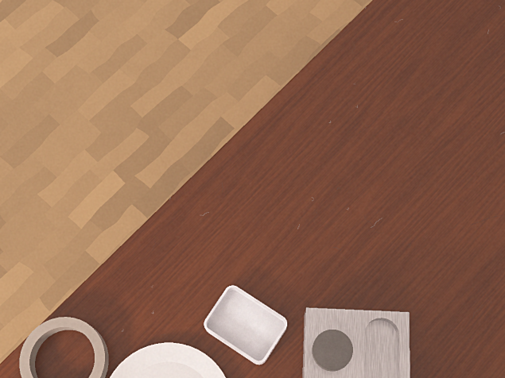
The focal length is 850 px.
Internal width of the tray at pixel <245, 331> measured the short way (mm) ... 57 millimetres
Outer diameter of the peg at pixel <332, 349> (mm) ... 45 millimetres
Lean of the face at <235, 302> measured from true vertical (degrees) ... 90 deg
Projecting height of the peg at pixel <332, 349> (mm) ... 14 millimetres
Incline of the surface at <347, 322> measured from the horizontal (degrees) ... 0 deg
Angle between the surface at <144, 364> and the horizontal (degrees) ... 21 deg
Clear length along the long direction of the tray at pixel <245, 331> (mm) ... 80 millimetres
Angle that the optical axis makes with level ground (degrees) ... 73 deg
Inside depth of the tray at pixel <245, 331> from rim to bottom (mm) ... 15 millimetres
